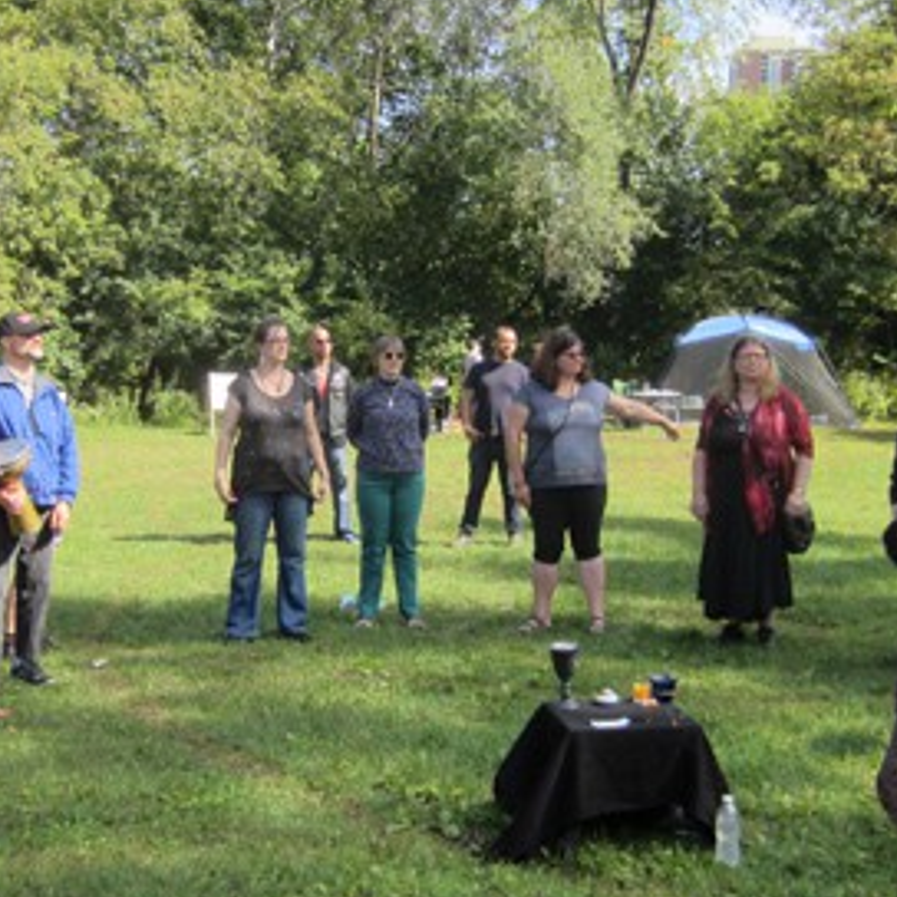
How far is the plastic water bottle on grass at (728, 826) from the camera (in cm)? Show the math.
Edges: (728, 794), (728, 867)
Physical size ≈ 25.3 cm
Size in the image = 867 - 794 = 73 px
Focal length ≈ 1290 px
Depth = focal length · physical size / size in the image = 1290 · 25.3 / 73 = 447.1 cm
